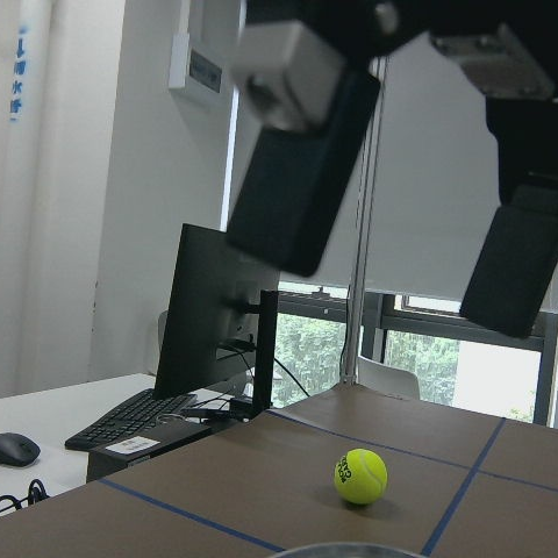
**Which is safer from a crop that removes the bottom part of the photo, the ball or the dark monitor?**
The dark monitor

**If the dark monitor were picked up and set down right beside the ball, would it have moved mostly toward the camera or away from the camera?**
Toward the camera

**If a function returns true when its first argument is nearer the camera, does `check(the dark monitor, the ball)` return true?**
No

**Starting from the centre of the picture, which direction leads toward the keyboard at pixel (131, 417), right or left?**
Left

